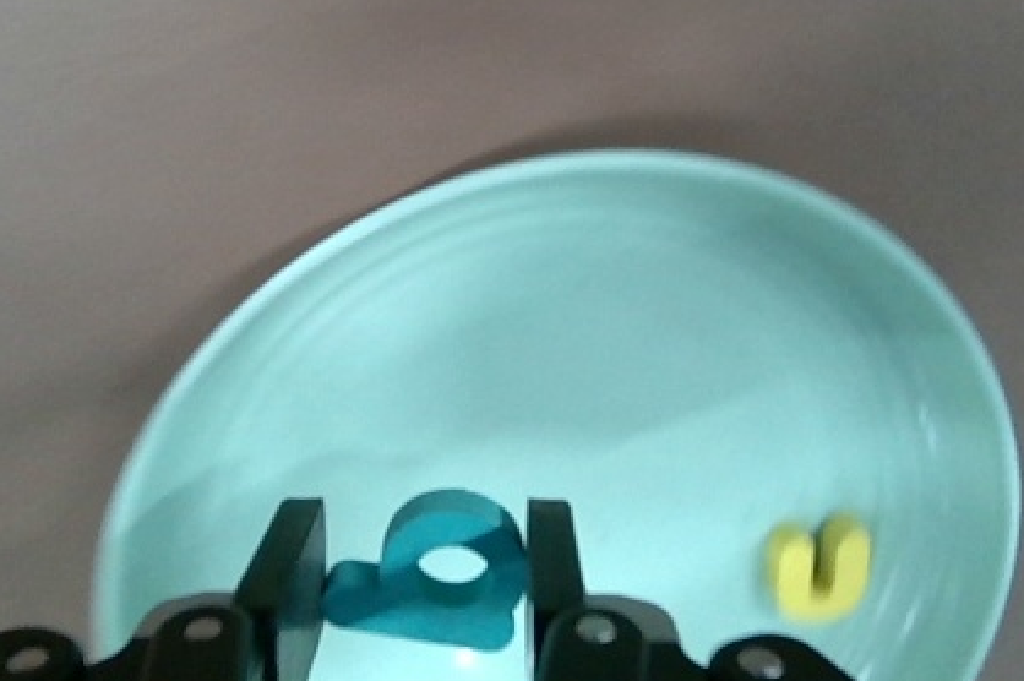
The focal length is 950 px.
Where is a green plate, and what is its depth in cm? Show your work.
Location: (677, 344)
Edges: (176, 381), (1014, 463)
Apparent size = sqrt((1014 - 176)^2 + (463 - 381)^2) = 842 px
True size: about 17.6 cm
Depth = focal length * true size / apparent size = 950 * 17.6 / 842 = 19.9 cm
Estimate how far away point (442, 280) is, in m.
0.20
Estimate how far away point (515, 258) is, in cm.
20.0
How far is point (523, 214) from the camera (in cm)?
19.3
